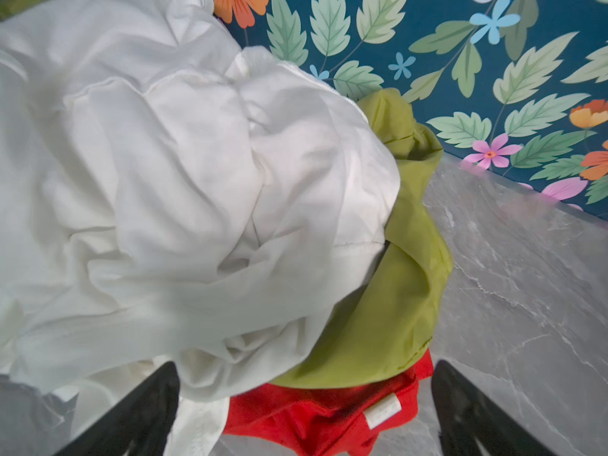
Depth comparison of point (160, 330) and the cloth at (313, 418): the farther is the cloth at (313, 418).
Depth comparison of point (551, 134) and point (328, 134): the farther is point (551, 134).
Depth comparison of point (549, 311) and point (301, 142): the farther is point (549, 311).
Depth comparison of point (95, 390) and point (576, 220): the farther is point (576, 220).
